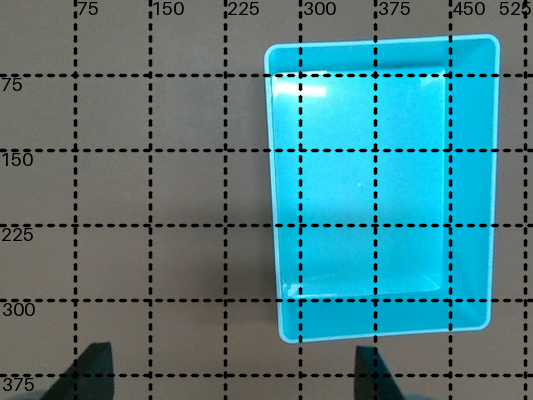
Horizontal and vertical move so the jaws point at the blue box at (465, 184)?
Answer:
25.5 cm right, then 4.8 cm up
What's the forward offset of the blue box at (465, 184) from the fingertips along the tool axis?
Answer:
Around 33.5 cm
